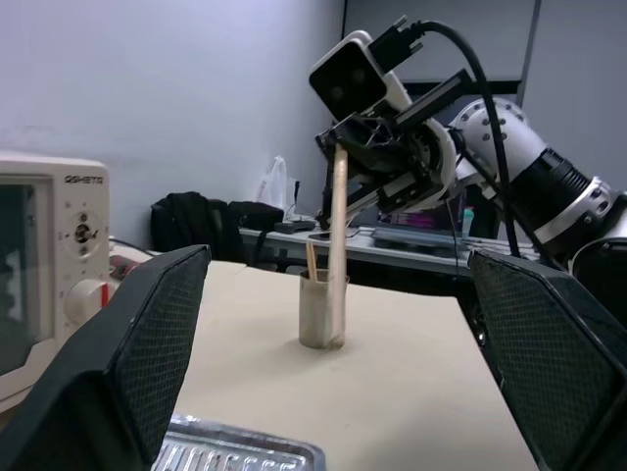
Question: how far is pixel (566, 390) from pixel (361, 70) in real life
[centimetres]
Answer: 23.3 centimeters.

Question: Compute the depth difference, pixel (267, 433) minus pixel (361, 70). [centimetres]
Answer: 4.2 centimeters.

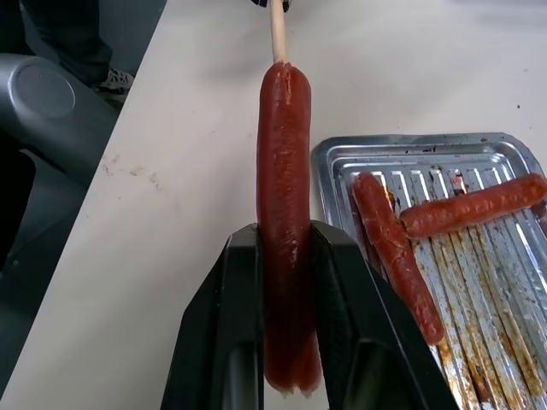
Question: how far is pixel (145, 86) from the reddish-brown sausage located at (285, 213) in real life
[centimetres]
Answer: 16.5 centimeters.

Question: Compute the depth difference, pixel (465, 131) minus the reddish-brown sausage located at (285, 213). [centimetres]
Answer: 13.8 centimeters.

